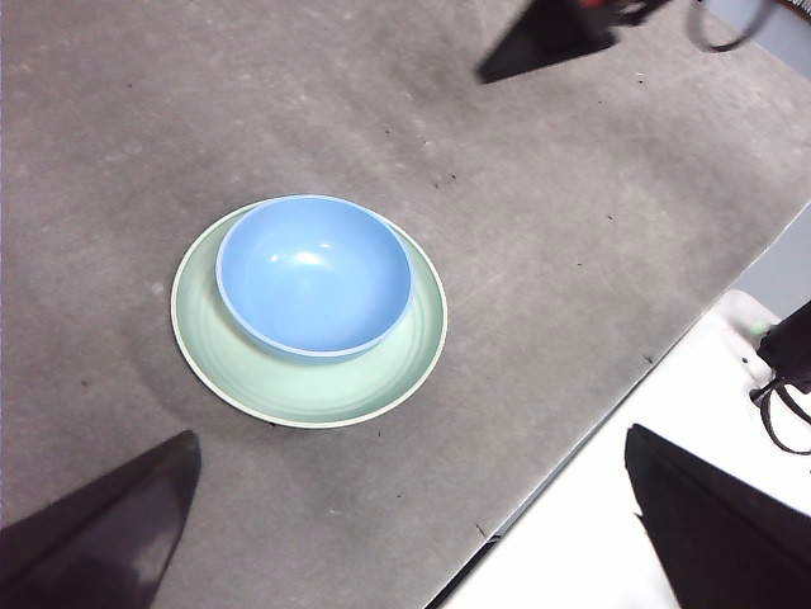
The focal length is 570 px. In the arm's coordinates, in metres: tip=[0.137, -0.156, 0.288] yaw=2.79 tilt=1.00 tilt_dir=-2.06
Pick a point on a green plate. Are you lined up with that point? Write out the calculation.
Green plate: at (294, 393)
Going straight down, the gripper lands: below the picture
Gap right in the picture ≈ -0.035 m
Gap up in the picture ≈ 0.138 m
Picture right, in the arm's axes = (cos(yaw), sin(yaw)) = (cos(2.79), sin(2.79)) = (-0.939, 0.344)
Picture up, in the arm's axes = (-sin(yaw), cos(yaw)) = (-0.344, -0.939)
Move = gap right · picture right + gap up · picture up = -0.035 · (-0.939, 0.344) + 0.138 · (-0.344, -0.939) = (-0.015, -0.142) m
New position = tip + move = (0.137, -0.156) + (-0.015, -0.142) = (0.122, -0.298) m
Distance to move = √((-0.015)² + (-0.142)²) = 0.143 m
Lined up (within 0.02 m)? 0.143 ≥ 0.02, so no
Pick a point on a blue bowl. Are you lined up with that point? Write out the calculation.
Blue bowl: at (313, 269)
Going straight down, the gripper lands: below the picture
Gap right in the picture ≈ -0.033 m
Gap up in the picture ≈ 0.244 m
Picture right, in the arm's axes = (cos(yaw), sin(yaw)) = (cos(2.79), sin(2.79)) = (-0.939, 0.344)
Picture up, in the arm's axes = (-sin(yaw), cos(yaw)) = (-0.344, -0.939)
Move = gap right · picture right + gap up · picture up = -0.033 · (-0.939, 0.344) + 0.244 · (-0.344, -0.939) = (-0.053, -0.240) m
New position = tip + move = (0.137, -0.156) + (-0.053, -0.240) = (0.084, -0.396) m
Distance to move = √((-0.053)² + (-0.240)²) = 0.246 m
Lined up (within 0.02 m)? 0.246 ≥ 0.02, so no
